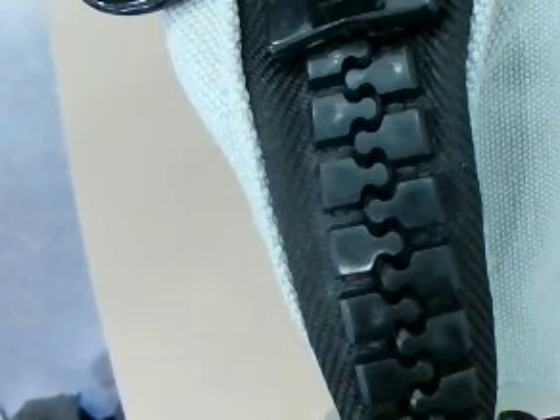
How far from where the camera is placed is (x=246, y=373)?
41.4cm

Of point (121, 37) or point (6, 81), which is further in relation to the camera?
point (6, 81)

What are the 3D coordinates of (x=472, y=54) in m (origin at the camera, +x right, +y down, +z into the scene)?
(0.024, -0.019, 0.083)

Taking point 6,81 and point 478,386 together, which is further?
point 6,81

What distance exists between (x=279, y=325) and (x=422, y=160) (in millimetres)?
323

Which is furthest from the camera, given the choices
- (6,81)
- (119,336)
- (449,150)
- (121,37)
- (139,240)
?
(6,81)

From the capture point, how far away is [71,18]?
0.368m

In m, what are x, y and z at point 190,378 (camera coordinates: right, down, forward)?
(-0.058, 0.107, 0.432)

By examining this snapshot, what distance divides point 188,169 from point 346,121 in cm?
30.2

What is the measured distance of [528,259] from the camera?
4.79 inches

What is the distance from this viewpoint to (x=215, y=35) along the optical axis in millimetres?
91

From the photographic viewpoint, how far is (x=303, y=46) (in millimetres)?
82

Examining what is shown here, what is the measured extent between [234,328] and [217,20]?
328mm

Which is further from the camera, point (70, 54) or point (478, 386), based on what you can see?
point (70, 54)

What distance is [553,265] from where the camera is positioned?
0.129 m

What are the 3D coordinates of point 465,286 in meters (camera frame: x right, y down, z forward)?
(0.022, 0.009, 0.081)

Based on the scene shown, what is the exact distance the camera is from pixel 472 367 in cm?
8.3

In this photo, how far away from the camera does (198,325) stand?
0.413 m

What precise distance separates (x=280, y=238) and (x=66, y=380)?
1.931 metres

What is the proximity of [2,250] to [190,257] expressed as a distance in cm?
152.4

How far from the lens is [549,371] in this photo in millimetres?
133

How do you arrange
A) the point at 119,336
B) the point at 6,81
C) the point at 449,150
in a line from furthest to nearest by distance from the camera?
1. the point at 6,81
2. the point at 119,336
3. the point at 449,150

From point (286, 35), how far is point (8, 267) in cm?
184.6
